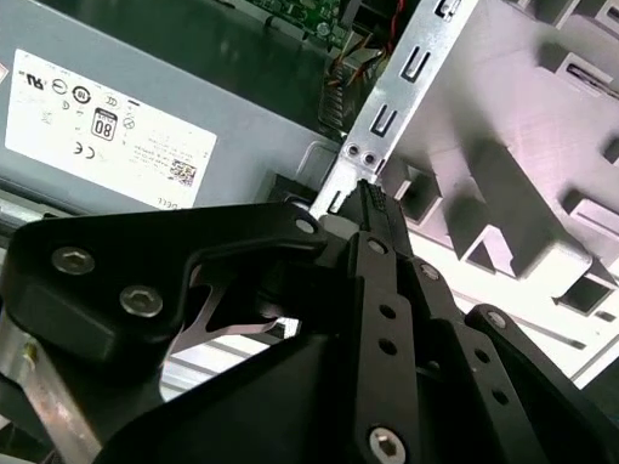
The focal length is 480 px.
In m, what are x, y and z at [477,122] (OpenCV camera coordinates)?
(0.119, -0.078, 0.336)

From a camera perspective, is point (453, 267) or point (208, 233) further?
point (453, 267)

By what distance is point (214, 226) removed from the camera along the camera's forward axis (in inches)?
4.07

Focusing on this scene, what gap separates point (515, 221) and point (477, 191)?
98mm

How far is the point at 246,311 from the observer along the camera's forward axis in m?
0.111

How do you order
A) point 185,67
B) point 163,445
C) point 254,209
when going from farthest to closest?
point 185,67, point 254,209, point 163,445

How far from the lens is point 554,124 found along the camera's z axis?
1.088 ft

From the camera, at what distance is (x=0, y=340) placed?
82mm

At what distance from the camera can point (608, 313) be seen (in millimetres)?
426

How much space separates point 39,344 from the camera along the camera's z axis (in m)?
0.076

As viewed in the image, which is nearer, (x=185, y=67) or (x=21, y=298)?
(x=21, y=298)

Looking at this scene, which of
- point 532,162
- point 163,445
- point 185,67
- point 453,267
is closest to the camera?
point 163,445

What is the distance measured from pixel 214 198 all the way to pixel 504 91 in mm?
224

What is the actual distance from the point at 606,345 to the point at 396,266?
1.427 feet

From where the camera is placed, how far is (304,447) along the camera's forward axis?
0.225ft

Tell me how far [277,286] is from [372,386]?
44 mm

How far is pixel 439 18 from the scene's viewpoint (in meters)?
0.152

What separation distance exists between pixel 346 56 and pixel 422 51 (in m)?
0.114

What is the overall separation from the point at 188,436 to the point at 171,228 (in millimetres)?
45

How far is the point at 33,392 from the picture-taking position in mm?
80

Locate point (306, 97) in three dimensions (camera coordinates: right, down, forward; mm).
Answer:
(-1, -61, 220)

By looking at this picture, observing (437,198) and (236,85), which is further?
(437,198)

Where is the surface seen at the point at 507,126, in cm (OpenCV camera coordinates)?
(14.1, -7.5, 33.5)
